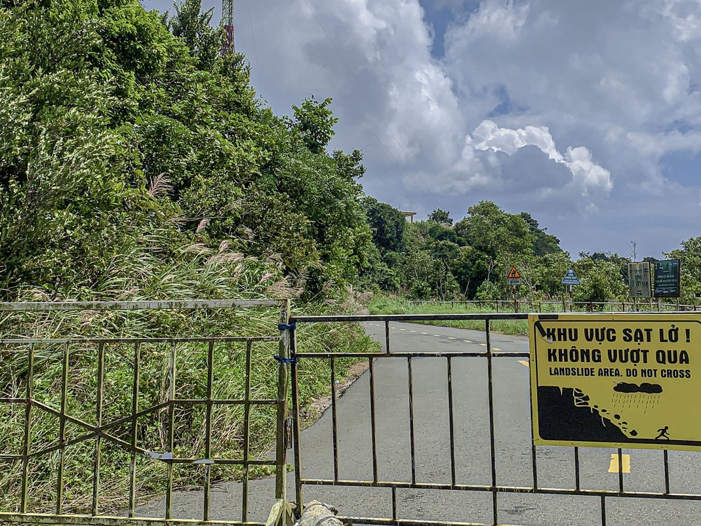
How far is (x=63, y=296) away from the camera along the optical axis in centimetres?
916

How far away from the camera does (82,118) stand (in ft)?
33.9

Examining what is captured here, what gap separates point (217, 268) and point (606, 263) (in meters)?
36.1

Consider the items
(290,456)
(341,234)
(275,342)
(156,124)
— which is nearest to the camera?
(290,456)

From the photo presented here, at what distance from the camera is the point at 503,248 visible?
60071 mm

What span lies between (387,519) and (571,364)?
1649 millimetres

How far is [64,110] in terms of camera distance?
10.4 meters

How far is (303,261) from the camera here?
20756mm

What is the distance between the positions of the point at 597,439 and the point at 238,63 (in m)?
33.8

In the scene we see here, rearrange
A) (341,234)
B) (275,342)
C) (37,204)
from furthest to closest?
(341,234) → (275,342) → (37,204)

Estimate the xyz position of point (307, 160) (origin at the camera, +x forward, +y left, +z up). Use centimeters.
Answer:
(2806, 161, 400)

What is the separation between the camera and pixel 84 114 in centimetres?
1050

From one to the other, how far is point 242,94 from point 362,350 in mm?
15547

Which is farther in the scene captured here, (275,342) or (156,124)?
(156,124)

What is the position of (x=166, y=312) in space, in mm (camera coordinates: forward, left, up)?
(9527, 2286, -599)

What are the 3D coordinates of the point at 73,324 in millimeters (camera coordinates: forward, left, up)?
(8030, 2865, -616)

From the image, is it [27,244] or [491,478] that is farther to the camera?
[27,244]

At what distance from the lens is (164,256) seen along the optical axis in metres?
12.2

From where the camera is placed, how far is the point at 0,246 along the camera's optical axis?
880 cm

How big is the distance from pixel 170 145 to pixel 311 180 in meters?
7.45

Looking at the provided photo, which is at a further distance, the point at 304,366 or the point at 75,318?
the point at 304,366

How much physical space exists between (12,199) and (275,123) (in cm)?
2542

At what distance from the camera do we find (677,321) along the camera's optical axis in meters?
4.51
